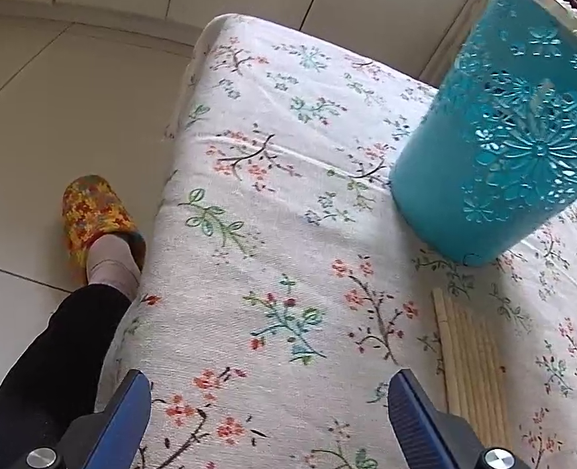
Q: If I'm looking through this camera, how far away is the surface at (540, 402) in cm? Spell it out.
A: Twenty-one centimetres
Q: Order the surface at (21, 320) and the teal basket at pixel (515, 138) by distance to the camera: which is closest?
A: The teal basket at pixel (515, 138)
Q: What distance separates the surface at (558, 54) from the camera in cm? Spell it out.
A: Fifteen centimetres
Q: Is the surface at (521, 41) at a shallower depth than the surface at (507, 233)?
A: Yes
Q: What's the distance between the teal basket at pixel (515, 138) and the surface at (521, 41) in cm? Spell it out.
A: Five centimetres
